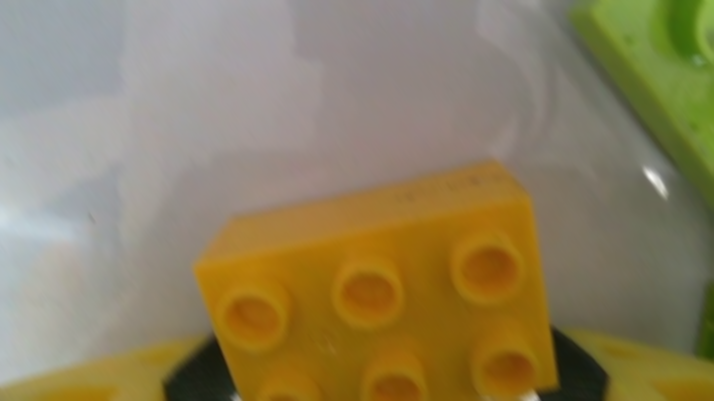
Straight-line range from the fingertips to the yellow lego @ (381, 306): 3.1 centimetres.
